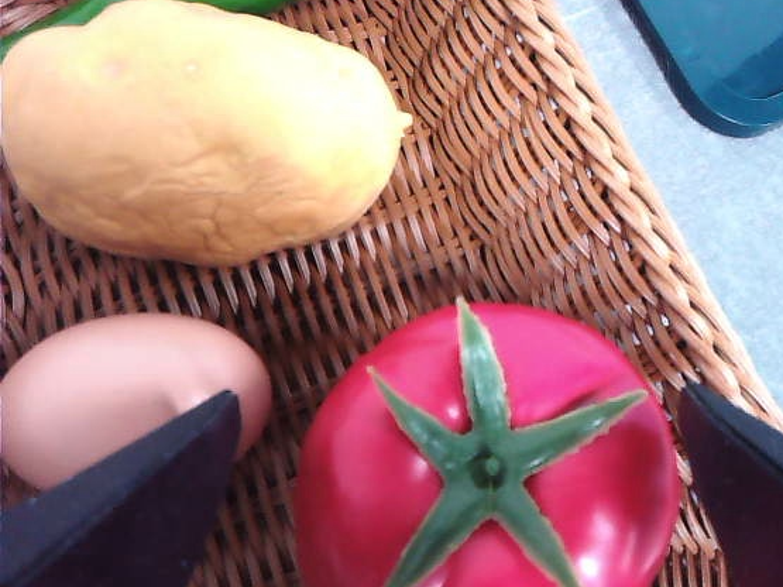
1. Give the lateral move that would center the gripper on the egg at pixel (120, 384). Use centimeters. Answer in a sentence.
The side offset from the fingertips to the egg at pixel (120, 384) works out to 7.7 cm to the left.
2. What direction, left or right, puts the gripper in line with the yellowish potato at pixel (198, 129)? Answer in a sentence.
The yellowish potato at pixel (198, 129) lies to the gripper's left.
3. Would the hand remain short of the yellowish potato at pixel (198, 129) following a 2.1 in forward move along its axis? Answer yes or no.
No
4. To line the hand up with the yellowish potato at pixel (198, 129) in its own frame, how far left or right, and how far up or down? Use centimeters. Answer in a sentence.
In the gripper's own frame, pointing the fingers straight at the yellowish potato at pixel (198, 129) calls for a shift of 6.0 cm to the left and 4.6 cm up.
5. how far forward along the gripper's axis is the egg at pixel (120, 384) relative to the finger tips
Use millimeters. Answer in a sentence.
Along the tool axis, the egg at pixel (120, 384) sits beyond the tool tip by 19 mm.
